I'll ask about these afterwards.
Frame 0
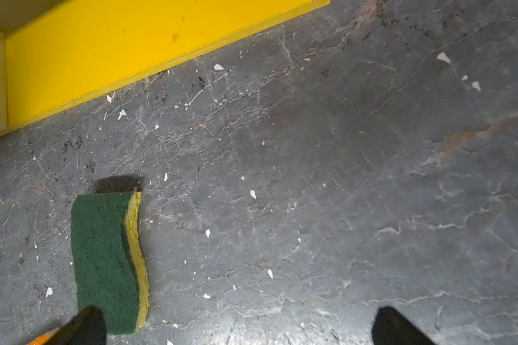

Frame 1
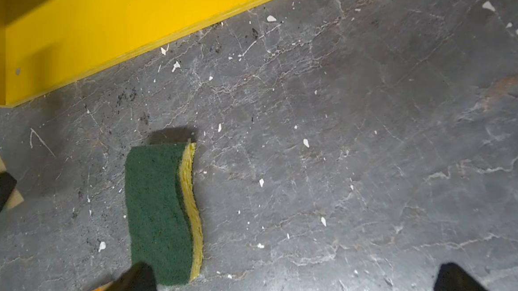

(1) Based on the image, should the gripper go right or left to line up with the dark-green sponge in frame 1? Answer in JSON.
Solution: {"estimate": "left"}
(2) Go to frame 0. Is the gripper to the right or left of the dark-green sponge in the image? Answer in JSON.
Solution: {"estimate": "right"}
